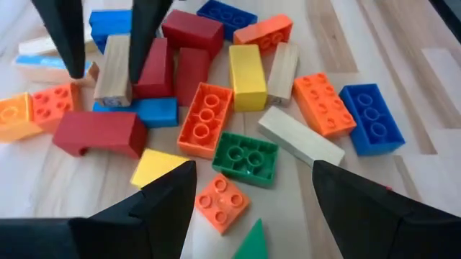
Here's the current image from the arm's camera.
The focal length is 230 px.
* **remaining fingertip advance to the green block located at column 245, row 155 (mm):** 76
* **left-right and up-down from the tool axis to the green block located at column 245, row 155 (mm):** right by 1, then down by 29
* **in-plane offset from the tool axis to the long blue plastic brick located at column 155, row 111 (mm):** left by 80, then up by 1
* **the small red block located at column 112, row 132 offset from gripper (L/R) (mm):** left by 104
